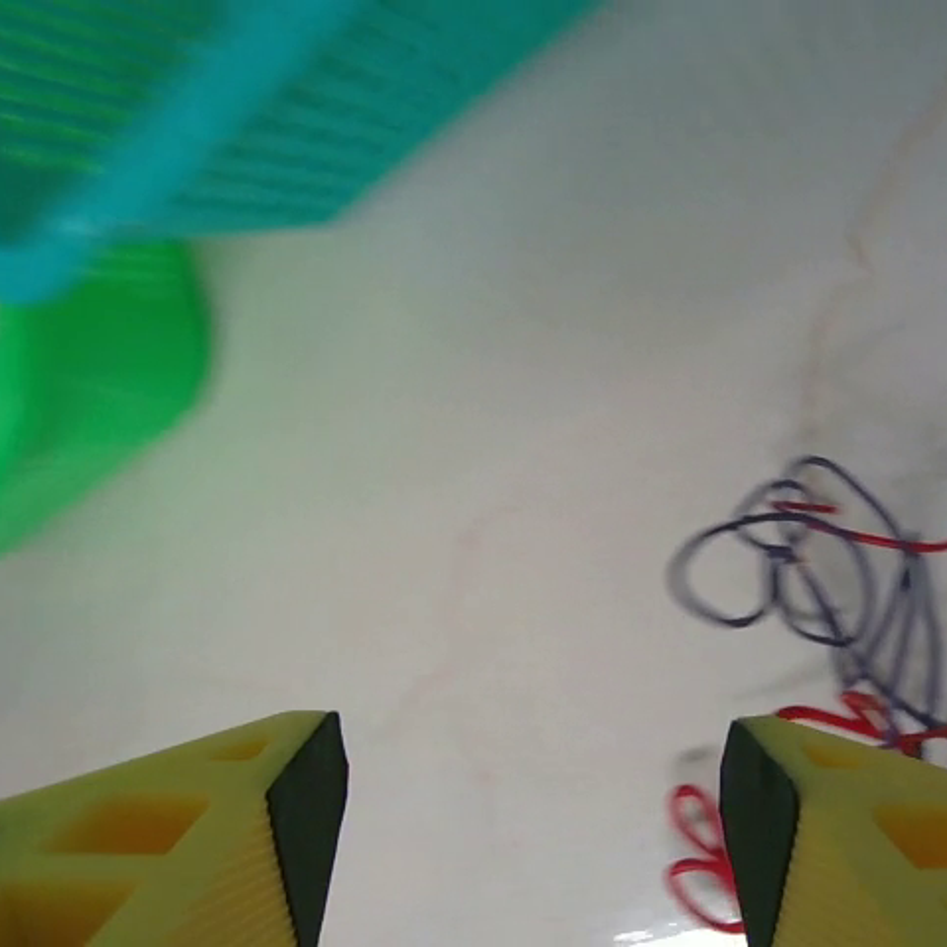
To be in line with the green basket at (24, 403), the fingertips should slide 0.139 m to the left.
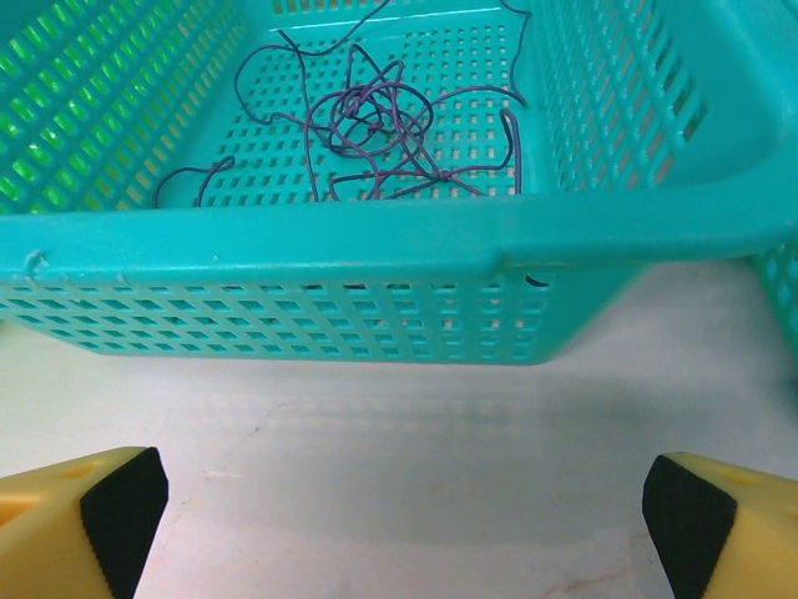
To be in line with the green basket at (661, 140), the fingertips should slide 0.066 m to the right.
